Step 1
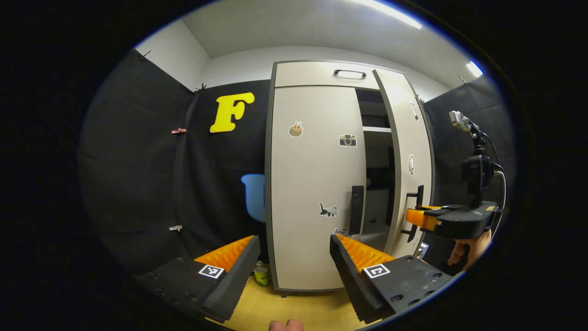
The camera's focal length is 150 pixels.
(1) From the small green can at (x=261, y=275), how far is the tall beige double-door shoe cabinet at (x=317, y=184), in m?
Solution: 0.566 m.
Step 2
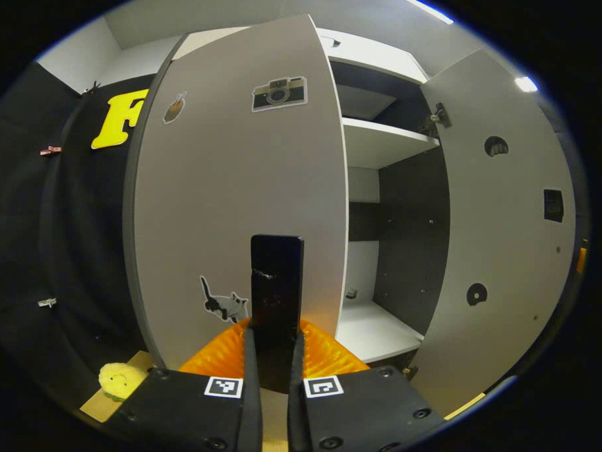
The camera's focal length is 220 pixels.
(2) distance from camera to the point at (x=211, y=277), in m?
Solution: 0.198 m.
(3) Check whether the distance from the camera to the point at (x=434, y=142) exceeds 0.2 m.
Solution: Yep.
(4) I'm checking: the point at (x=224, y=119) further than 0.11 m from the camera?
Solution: Yep.
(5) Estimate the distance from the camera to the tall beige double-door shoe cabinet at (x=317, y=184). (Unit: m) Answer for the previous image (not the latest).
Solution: 0.376 m.
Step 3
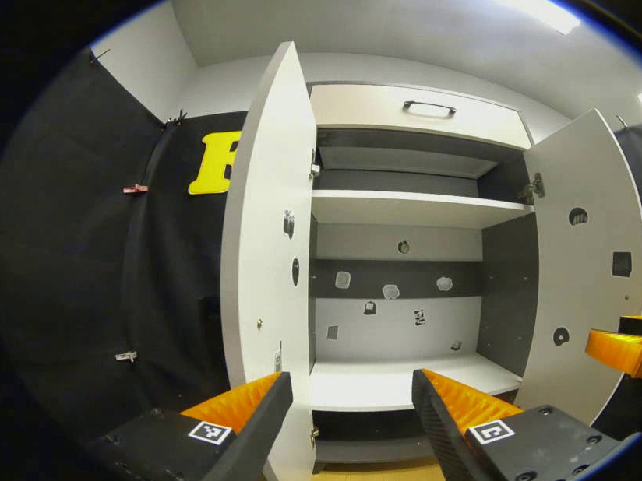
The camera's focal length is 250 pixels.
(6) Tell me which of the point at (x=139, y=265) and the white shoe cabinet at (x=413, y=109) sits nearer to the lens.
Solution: The white shoe cabinet at (x=413, y=109).
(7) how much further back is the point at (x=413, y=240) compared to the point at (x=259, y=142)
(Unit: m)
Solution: 0.506 m.
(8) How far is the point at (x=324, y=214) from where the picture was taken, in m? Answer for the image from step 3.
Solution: 0.600 m.
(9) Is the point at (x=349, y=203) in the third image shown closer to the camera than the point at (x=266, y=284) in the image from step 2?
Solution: Nope.
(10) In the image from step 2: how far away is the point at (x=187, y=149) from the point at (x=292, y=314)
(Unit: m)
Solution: 0.215 m.
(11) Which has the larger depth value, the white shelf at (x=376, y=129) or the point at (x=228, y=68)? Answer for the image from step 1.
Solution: The point at (x=228, y=68).
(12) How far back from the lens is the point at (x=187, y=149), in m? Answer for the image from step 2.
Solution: 0.196 m.
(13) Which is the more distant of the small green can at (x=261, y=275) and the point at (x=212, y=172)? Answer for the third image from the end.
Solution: The point at (x=212, y=172).
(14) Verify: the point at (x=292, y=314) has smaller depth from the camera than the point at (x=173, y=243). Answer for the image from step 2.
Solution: Yep.
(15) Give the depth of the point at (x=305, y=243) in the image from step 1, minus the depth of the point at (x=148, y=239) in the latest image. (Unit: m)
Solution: -0.432 m.
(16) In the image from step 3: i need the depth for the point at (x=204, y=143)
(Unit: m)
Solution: 0.883 m.
